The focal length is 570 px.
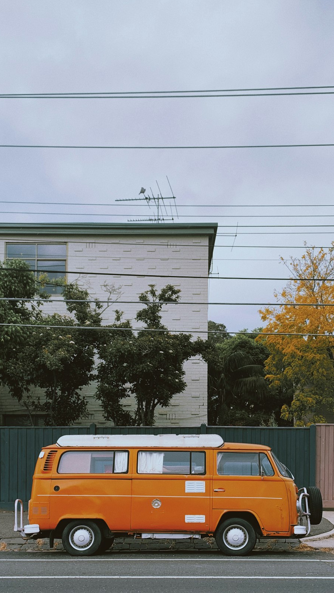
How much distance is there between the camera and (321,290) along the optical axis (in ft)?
82.2

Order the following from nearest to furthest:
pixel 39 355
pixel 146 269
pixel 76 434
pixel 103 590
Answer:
pixel 103 590
pixel 76 434
pixel 39 355
pixel 146 269

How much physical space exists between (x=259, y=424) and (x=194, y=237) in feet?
42.3

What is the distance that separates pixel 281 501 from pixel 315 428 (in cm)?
497

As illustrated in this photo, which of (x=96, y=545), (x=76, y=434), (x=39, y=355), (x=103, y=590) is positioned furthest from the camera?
(x=39, y=355)

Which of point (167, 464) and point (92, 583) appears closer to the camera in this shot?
point (92, 583)

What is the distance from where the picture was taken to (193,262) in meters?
24.8

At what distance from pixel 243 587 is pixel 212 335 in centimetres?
2346

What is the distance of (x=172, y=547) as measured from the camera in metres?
11.2

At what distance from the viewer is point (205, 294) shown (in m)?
24.4

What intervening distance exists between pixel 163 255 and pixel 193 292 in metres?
2.10

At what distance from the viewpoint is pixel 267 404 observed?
3313 centimetres

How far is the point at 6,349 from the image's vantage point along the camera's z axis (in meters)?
19.5

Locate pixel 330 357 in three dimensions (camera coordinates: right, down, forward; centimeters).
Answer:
(723, 270, 2520)

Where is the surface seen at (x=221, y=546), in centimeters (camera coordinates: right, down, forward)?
(98, 452, 1033)

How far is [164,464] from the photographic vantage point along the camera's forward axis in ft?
35.2

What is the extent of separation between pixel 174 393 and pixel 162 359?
1.97 metres

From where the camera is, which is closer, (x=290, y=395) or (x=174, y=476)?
(x=174, y=476)

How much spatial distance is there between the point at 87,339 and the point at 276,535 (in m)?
11.8

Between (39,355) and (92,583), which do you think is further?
(39,355)

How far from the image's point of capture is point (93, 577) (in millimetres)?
8603

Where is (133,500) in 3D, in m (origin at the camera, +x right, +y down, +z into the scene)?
(-0.61, 3.72, 10.43)

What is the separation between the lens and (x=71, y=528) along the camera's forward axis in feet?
34.0
